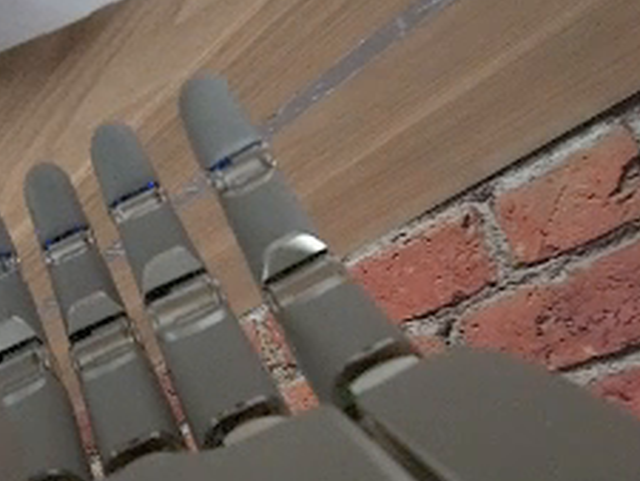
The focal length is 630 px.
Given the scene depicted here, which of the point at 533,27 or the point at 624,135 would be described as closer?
the point at 533,27

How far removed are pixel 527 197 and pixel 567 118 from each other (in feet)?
0.185

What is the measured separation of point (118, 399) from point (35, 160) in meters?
0.173

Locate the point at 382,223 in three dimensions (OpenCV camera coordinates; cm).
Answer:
(4.1, -1.0, 55.0)

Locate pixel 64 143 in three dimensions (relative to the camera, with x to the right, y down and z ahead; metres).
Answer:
(-0.104, -0.039, 0.253)

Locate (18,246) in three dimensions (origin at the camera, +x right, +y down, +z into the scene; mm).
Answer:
(-154, 0, 307)

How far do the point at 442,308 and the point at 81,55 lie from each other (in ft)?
1.308

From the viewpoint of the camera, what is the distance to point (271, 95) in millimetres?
303

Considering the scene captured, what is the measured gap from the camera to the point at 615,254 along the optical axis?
0.521 metres

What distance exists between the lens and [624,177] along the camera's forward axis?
0.526 meters

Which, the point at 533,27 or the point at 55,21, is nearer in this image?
the point at 55,21

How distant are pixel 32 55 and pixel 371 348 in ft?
0.534

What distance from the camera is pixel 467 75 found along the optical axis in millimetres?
382

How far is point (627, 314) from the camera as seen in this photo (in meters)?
0.514

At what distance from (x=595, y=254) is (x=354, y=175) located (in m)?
0.187

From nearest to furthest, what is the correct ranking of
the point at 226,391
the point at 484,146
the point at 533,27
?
the point at 226,391, the point at 533,27, the point at 484,146

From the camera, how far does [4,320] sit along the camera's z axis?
127mm

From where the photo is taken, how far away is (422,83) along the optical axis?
366mm

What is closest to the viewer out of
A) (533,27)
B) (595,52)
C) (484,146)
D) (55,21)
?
(55,21)

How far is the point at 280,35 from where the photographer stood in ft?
0.882

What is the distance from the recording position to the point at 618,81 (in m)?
0.489

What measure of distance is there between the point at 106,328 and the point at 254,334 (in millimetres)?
510

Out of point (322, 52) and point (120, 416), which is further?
point (322, 52)
